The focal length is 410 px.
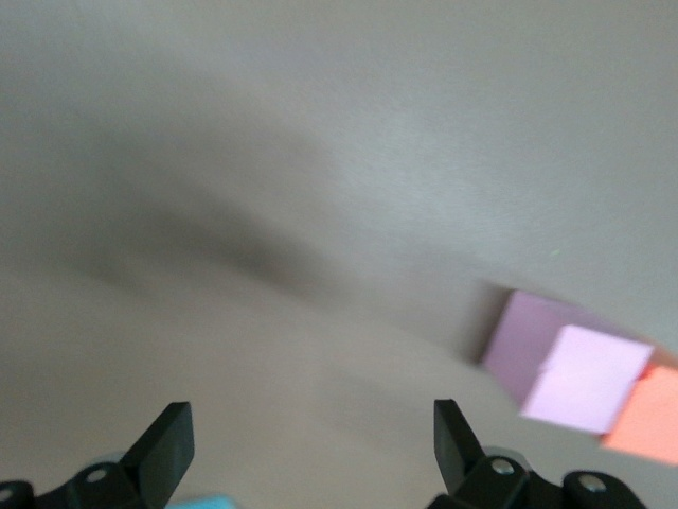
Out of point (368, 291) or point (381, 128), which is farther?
point (368, 291)

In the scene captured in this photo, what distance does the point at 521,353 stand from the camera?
264 millimetres

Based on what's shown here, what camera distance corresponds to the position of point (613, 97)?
261mm

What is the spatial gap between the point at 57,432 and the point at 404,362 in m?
0.244

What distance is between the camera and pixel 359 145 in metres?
0.253

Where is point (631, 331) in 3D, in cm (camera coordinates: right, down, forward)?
(21.9, 5.7, 30.6)

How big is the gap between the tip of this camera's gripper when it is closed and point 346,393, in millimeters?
137

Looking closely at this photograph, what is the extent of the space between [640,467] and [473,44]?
360mm

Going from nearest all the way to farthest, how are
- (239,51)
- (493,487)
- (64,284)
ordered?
(493,487) < (239,51) < (64,284)

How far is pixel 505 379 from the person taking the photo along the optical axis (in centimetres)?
27.2

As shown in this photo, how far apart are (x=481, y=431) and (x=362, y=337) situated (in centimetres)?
12.5

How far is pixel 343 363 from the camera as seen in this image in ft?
0.943

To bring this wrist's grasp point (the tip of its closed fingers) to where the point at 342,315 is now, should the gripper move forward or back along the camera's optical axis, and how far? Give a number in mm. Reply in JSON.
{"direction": "forward", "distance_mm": 115}

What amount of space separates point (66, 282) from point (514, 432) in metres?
0.337

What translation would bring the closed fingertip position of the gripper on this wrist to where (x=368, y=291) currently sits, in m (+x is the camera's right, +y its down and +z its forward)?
(0.029, -0.036, 0.113)

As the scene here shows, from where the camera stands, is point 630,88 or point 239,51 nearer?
point 239,51

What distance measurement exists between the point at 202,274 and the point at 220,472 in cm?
15.2

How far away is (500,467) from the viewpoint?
4.07 inches

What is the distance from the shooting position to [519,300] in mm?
283

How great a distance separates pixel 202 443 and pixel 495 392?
0.218 meters

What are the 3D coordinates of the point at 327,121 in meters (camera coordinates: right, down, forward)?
(-0.008, -0.081, 0.248)

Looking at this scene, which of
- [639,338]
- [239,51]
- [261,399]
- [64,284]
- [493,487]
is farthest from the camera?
[639,338]

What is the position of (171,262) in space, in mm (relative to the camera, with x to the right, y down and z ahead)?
(-108, 4, 259)

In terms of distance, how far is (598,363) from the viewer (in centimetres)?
24.2

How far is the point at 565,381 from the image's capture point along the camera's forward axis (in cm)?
24.4

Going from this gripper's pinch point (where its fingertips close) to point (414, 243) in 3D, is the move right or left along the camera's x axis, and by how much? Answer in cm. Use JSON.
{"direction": "right", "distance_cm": 5.9}

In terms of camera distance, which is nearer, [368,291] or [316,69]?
[316,69]
